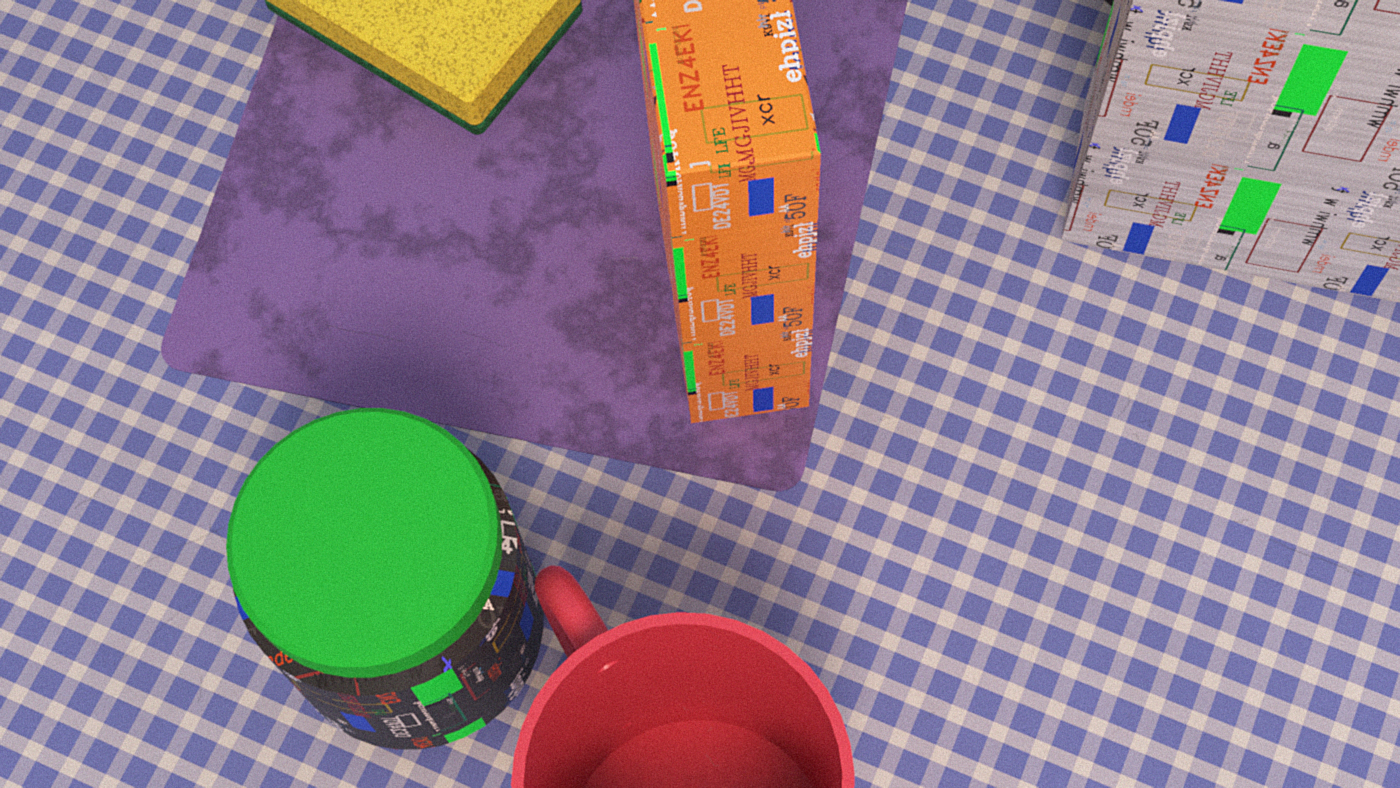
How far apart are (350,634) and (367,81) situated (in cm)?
24.6

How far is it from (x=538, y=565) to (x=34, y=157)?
234 millimetres

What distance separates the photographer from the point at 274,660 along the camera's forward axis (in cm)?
54.1

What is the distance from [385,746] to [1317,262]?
1.088 ft

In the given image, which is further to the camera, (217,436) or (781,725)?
(217,436)

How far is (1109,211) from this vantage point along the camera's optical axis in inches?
25.17

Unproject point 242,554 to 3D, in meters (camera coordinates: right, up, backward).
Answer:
(-0.123, -0.043, -0.532)

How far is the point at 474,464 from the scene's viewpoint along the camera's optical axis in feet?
1.77

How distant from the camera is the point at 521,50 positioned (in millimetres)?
676

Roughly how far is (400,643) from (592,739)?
0.247 feet

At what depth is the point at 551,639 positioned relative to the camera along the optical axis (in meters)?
0.62

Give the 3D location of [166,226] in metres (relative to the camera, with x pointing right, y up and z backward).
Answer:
(-0.182, 0.057, -0.679)

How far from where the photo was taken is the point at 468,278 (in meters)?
0.67

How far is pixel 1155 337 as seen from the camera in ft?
2.14

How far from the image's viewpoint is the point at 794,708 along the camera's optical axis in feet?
1.76

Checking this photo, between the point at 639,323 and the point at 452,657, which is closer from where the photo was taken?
the point at 452,657

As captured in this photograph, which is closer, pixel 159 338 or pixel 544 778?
pixel 544 778
